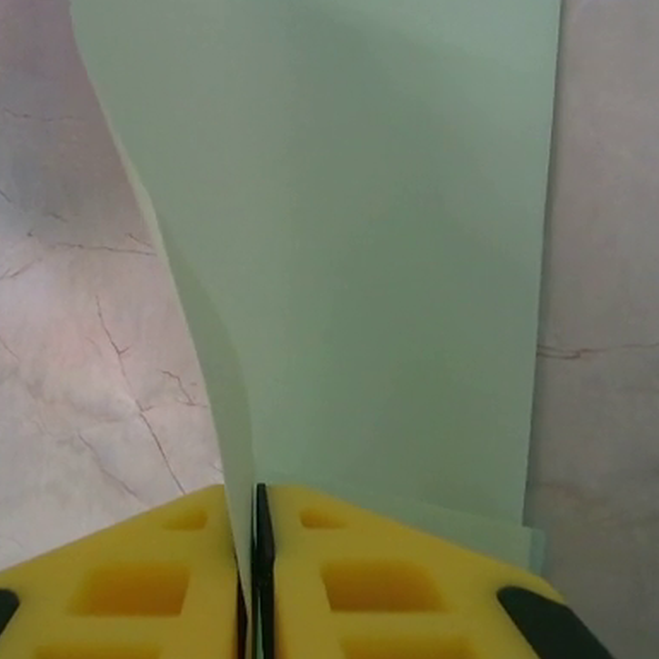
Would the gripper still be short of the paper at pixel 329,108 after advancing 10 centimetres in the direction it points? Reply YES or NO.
NO
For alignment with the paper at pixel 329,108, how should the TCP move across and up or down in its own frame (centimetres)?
right 1.4, up 4.3
